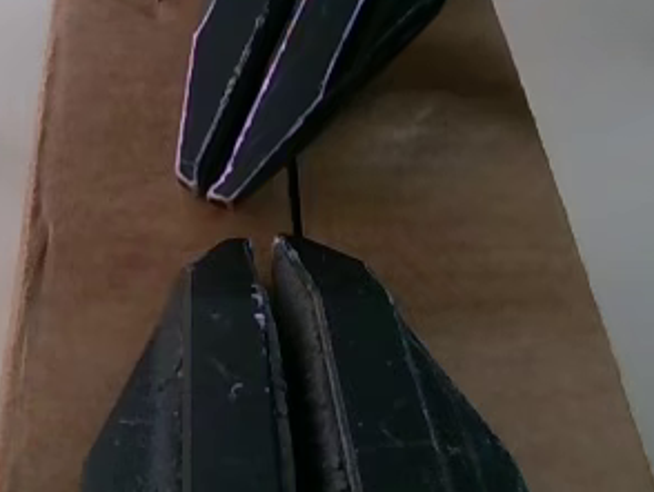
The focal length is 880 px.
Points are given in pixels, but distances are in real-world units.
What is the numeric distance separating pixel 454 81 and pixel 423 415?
2.61 inches

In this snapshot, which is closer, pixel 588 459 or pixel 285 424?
pixel 285 424

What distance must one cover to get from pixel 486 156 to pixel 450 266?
1.8cm

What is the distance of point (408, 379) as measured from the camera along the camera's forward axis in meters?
0.07

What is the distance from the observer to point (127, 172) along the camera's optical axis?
10.6 centimetres

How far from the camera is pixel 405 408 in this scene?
6.8cm

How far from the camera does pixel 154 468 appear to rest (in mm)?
64

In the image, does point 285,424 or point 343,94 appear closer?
point 285,424

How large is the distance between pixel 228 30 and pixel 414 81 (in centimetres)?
3.0

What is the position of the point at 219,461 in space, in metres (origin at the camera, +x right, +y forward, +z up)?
(-0.008, 0.062, -0.015)

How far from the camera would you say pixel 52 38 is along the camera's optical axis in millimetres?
115

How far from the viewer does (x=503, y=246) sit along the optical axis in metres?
0.11

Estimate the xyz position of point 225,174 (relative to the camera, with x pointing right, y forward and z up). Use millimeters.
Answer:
(-13, 110, 9)

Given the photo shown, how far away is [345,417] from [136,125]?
2.27 inches

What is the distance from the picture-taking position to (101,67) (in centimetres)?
11.2

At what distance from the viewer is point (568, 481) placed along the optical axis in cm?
9.9

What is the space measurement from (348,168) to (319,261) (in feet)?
0.09

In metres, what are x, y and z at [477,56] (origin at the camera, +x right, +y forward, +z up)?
(0.021, 0.128, 0.027)

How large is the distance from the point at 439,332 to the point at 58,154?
1.99 inches

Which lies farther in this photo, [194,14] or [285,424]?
[194,14]

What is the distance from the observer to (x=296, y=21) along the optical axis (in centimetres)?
10.1
